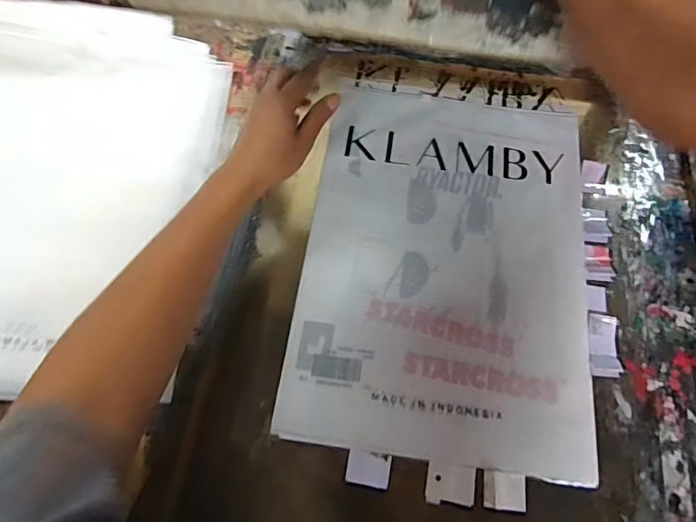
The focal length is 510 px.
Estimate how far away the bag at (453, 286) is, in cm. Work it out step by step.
Edge pixels: (433, 96), (433, 461)
Actual span ≈ 38.8 cm
Span in the image = 461 - 96 = 365 px
Depth = focal length × actual span / span in the image = 510 × 38.8 / 365 = 54.2 cm
